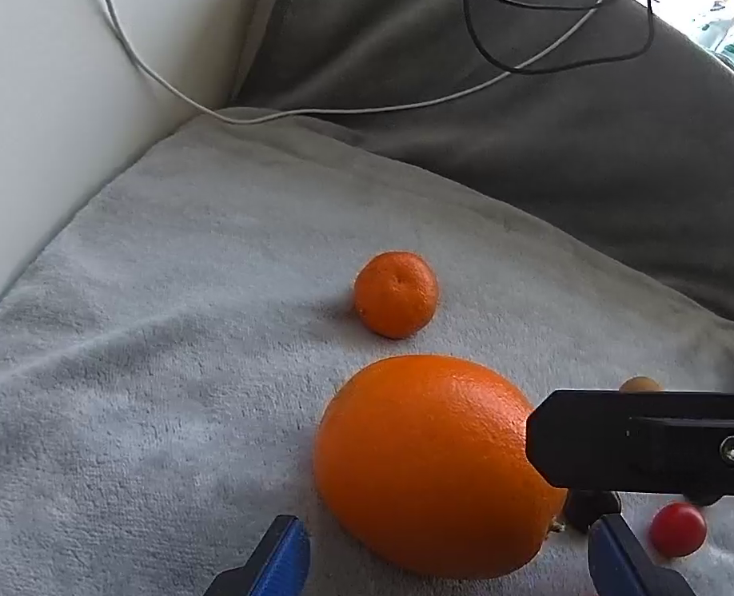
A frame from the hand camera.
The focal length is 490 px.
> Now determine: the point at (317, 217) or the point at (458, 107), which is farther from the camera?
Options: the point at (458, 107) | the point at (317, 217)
the point at (458, 107)
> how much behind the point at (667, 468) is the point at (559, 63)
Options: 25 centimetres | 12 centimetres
25 centimetres
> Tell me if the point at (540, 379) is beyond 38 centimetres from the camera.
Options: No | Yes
No
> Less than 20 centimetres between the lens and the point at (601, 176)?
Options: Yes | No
No
